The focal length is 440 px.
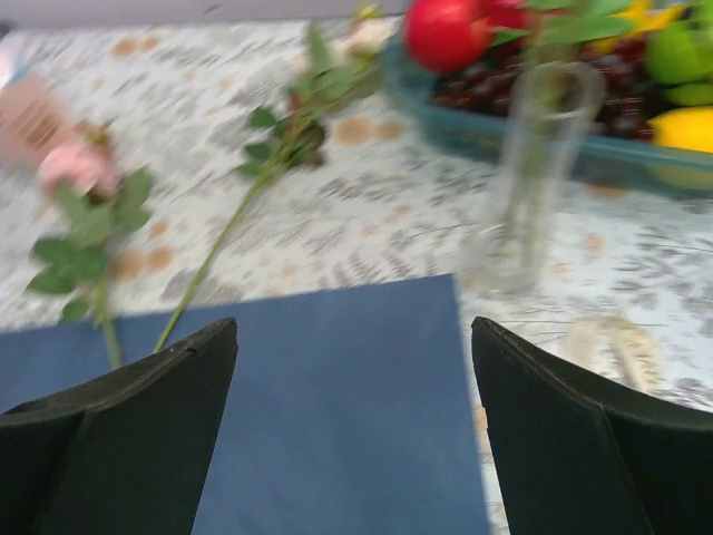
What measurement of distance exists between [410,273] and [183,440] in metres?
0.319

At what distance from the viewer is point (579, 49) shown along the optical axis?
1.366ft

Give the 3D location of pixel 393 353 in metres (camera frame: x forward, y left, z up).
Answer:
(0.381, -0.032, -0.071)

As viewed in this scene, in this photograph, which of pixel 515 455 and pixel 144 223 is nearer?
pixel 515 455

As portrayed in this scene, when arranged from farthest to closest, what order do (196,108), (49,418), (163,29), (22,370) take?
(163,29)
(196,108)
(22,370)
(49,418)

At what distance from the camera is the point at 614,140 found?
0.354m

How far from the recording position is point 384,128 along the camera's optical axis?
479 millimetres

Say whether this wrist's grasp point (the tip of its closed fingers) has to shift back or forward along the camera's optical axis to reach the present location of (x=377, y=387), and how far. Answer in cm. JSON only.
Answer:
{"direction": "forward", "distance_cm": 22.4}

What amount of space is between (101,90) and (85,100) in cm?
2.6

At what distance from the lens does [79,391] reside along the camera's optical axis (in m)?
0.085

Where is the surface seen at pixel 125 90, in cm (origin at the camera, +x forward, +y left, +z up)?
(58.1, 31.1, 24.4)

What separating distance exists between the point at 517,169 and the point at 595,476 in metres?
0.220

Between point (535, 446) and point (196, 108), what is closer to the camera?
point (535, 446)

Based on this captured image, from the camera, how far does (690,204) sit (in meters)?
0.388

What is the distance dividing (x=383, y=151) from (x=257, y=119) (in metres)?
0.139

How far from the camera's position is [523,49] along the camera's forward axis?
0.426m

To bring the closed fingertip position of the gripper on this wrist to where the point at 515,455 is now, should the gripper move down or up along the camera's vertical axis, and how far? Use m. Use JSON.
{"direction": "down", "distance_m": 0.027}

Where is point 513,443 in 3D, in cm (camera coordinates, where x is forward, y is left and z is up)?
(11.0, -4.0, -4.3)

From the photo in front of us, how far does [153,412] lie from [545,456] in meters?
0.083

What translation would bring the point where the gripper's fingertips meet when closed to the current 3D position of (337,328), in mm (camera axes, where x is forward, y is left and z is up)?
(249, 17, -32)

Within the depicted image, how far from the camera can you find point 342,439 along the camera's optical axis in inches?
14.23

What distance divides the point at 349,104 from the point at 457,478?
0.398 meters

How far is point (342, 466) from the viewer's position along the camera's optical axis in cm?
35.4

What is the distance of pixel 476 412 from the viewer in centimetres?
35.2

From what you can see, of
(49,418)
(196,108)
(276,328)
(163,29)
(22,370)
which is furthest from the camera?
(163,29)

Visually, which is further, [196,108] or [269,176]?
[196,108]

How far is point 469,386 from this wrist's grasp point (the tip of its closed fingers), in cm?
24.3
